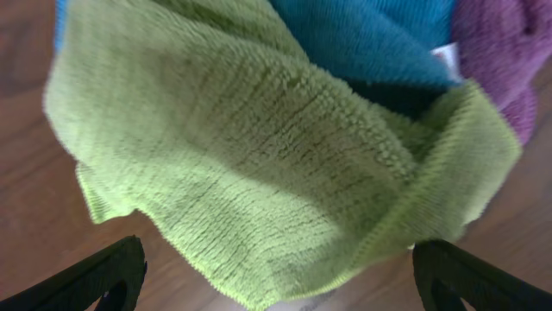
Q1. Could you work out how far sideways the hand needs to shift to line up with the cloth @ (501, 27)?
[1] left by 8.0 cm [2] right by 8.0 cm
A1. 2

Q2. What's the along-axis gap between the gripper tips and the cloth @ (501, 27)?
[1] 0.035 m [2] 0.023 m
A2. 1

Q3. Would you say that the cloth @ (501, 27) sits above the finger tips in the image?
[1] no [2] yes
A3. 2

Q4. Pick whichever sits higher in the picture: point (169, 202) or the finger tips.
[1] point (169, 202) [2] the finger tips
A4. 1

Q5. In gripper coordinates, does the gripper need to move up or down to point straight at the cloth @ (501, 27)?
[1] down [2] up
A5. 2

